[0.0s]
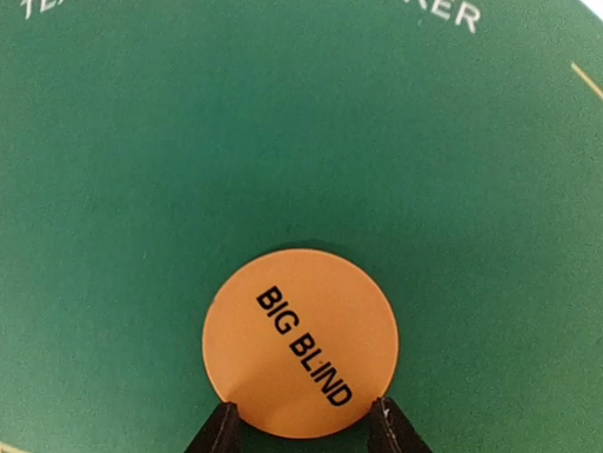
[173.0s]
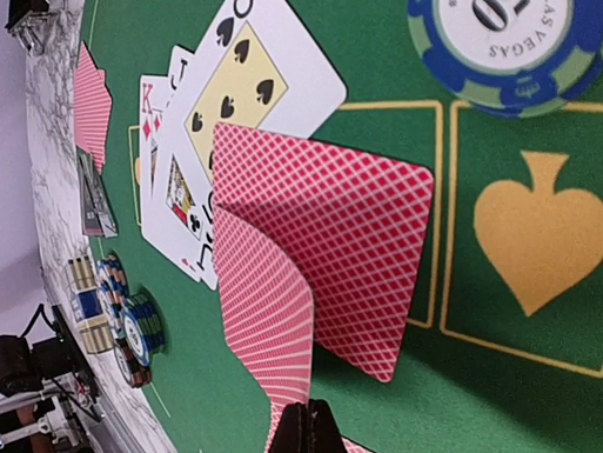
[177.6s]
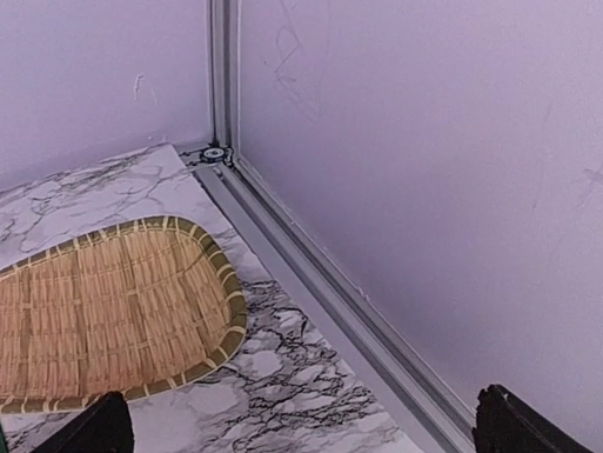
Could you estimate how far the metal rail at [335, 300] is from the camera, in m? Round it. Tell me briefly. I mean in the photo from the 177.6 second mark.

It's about 0.35 m away.

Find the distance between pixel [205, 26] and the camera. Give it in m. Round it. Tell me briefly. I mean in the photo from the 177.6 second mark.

About 0.45 m.

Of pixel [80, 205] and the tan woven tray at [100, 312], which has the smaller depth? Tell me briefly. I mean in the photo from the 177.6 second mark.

Should be the tan woven tray at [100, 312].

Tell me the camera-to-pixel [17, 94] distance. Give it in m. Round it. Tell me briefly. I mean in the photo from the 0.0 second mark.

0.11 m, roughly.

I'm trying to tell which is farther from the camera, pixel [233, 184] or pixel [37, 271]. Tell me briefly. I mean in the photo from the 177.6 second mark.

That's pixel [233, 184].

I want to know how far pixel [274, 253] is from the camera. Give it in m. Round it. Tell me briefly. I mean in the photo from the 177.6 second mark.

Depth: 0.38 m.

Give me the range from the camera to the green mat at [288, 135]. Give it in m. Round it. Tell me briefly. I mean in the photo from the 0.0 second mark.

I'd estimate 0.11 m.

